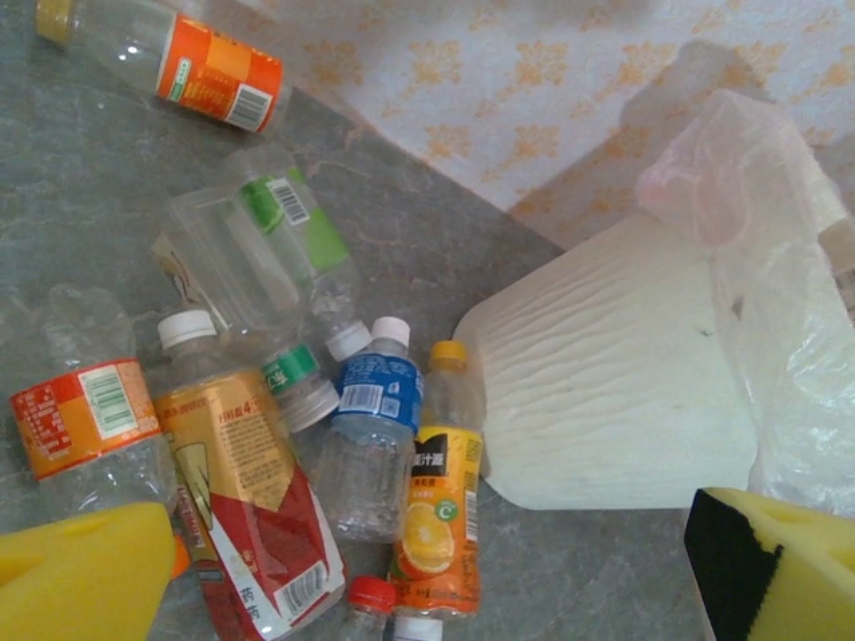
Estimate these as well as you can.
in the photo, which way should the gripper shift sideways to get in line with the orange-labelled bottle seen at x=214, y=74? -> left
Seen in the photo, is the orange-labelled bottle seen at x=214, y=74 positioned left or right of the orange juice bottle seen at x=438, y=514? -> left
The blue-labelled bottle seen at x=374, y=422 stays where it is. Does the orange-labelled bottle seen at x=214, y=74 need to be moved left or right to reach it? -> right
